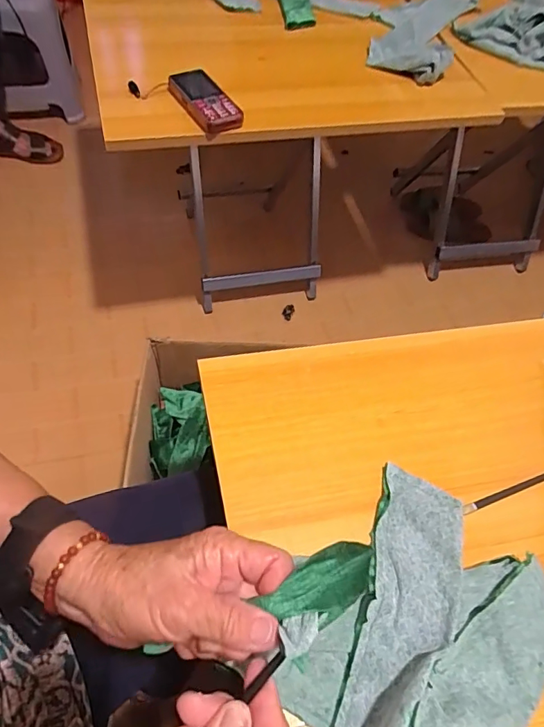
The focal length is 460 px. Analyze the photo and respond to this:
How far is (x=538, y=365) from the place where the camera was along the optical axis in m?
0.485

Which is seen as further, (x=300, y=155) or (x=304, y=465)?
(x=300, y=155)

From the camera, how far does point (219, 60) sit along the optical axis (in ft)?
2.730

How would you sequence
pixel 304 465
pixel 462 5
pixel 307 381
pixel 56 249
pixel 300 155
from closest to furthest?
pixel 304 465, pixel 307 381, pixel 462 5, pixel 300 155, pixel 56 249

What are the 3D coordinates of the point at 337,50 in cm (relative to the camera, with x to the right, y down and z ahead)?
(10.4, -51.0, 82.8)

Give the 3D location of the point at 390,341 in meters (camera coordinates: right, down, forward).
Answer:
(0.117, -0.020, 0.477)

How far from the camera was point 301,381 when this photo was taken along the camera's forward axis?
435 millimetres

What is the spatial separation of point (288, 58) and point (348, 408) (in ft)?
2.226

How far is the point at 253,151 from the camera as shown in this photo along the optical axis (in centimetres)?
124.8

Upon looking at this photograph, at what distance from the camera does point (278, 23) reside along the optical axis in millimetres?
865

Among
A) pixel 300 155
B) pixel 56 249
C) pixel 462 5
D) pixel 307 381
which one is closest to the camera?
pixel 307 381

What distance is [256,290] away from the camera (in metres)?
1.163

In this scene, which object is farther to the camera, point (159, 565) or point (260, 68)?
point (260, 68)

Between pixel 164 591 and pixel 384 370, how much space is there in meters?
0.292

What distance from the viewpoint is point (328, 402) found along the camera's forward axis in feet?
1.396

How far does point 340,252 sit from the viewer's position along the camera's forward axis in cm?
169.9

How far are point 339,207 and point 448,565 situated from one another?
1.474 metres

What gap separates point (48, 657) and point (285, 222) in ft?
3.981

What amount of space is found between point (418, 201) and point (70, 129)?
1.185 metres

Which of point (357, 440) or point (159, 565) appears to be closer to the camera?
point (159, 565)

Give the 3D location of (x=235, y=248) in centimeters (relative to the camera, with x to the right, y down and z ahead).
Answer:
(-11.2, -34.1, 144.0)

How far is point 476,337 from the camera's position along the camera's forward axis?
0.496 meters

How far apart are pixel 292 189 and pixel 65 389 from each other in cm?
76.5
